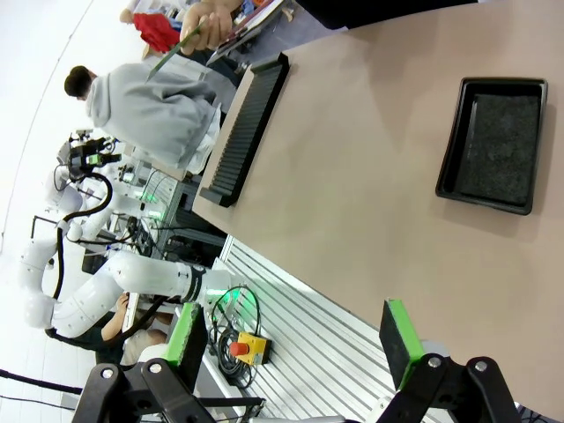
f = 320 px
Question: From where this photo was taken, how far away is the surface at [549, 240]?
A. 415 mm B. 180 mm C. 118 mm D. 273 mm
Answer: D.

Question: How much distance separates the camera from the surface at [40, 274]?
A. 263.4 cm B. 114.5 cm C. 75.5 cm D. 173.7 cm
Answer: C.

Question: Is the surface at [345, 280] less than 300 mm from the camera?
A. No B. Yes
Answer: A.

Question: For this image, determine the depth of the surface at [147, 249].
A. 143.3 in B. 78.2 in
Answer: B.

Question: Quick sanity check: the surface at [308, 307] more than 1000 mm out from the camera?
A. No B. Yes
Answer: A.

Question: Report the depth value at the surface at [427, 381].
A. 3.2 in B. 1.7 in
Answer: A.

